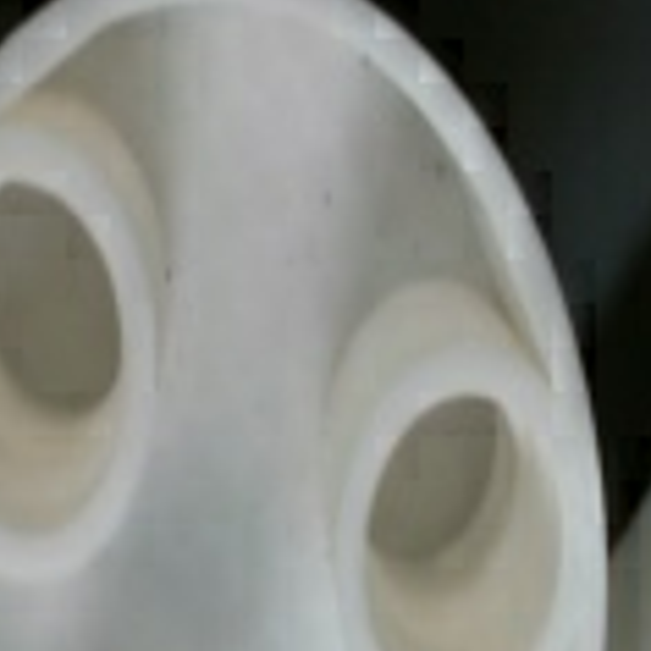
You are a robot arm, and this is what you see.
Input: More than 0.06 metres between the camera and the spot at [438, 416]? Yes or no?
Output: yes
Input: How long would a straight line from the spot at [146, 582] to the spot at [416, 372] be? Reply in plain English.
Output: Estimated: 0.047 metres.
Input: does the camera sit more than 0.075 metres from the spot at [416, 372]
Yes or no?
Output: yes
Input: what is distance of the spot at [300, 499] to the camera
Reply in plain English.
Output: It's roughly 0.130 metres from the lens.
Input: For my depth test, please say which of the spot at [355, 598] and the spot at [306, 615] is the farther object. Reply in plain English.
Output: The spot at [306, 615] is deeper.
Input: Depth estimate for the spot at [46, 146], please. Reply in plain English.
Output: Approximately 0.104 metres.
